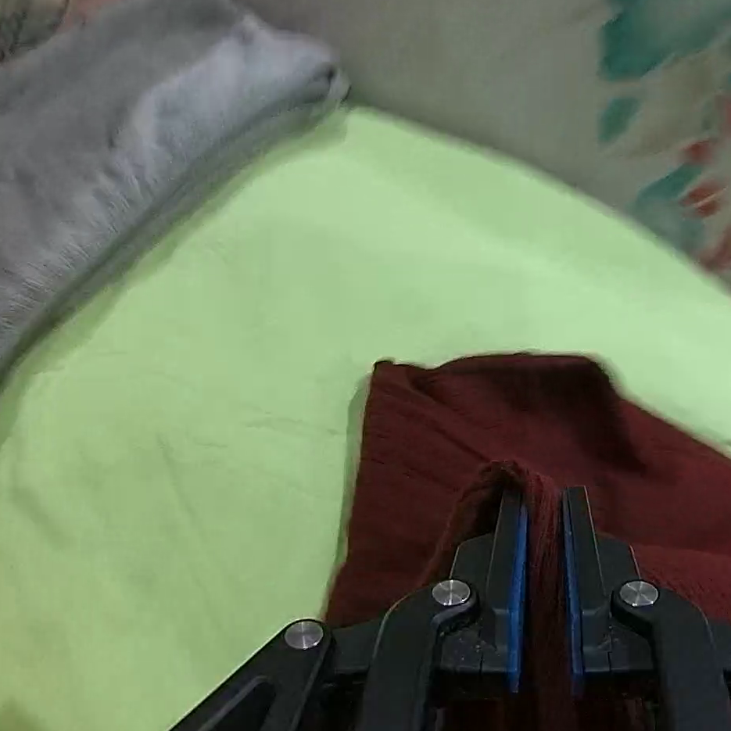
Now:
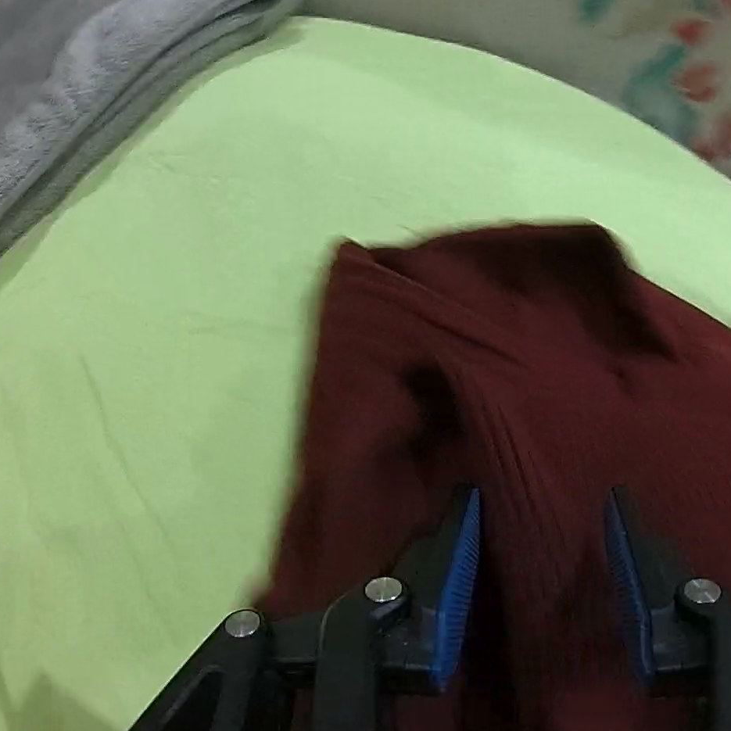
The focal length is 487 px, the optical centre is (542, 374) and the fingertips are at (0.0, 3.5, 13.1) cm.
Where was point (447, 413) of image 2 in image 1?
[466, 512]
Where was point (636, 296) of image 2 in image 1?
[621, 420]
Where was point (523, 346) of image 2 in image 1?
[526, 461]
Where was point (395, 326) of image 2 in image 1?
[422, 440]
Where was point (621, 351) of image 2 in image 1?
[607, 467]
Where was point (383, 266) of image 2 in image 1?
[413, 388]
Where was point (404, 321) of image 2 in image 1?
[429, 435]
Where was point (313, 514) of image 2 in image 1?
[358, 579]
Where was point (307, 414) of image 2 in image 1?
[351, 504]
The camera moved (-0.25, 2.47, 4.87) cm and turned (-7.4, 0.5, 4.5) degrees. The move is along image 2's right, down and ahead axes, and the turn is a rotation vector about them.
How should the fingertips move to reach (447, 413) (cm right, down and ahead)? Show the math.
Match in image 1: (466, 512)
Lens distortion: too large to triangulate
Depth by eye ≈ 15.9 cm
Right of the camera = (x - centre x) · depth / focal length = (447 - 542) · 15.9 / 487 = -3.1 cm
Down from the camera = (y - centre y) · depth / focal length = (413 - 374) · 15.9 / 487 = 1.3 cm
Offset = (right, down, depth) - fingertips = (-3.1, 1.3, 15.9) - (0.0, 3.5, 13.1) = (-3.1, -2.2, 2.8) cm
Is that point where the fingertips would close? no
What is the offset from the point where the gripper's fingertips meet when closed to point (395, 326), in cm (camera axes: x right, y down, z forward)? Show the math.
Match in image 1: (422, 440)
Lens distortion: too large to triangulate
Depth by eye ≈ 17.7 cm
Right of the camera ≈ -5.5 cm
Down from the camera ≈ -1.8 cm
Offset = (right, down, depth) - fingertips = (-5.5, -1.8, 17.7) - (0.0, 3.5, 13.1) = (-5.5, -5.3, 4.6) cm
Is that point where the fingertips would close? no
